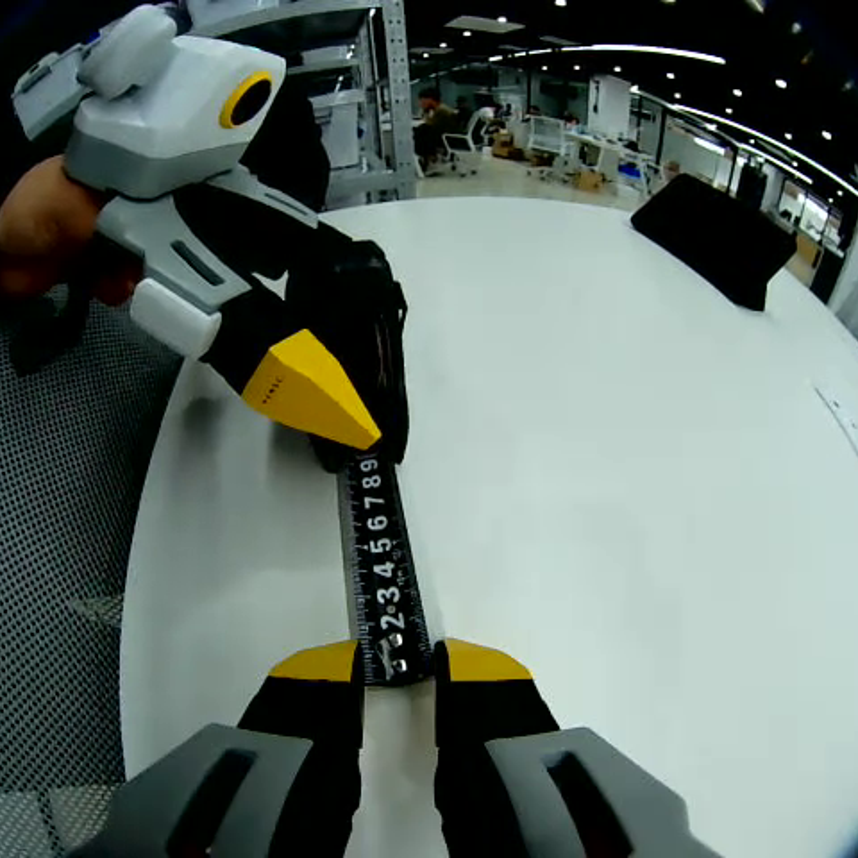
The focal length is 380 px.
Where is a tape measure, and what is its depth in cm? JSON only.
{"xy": [390, 626], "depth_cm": 11.0}
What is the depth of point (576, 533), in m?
0.146
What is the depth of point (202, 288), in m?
0.110
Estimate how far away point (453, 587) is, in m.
0.138
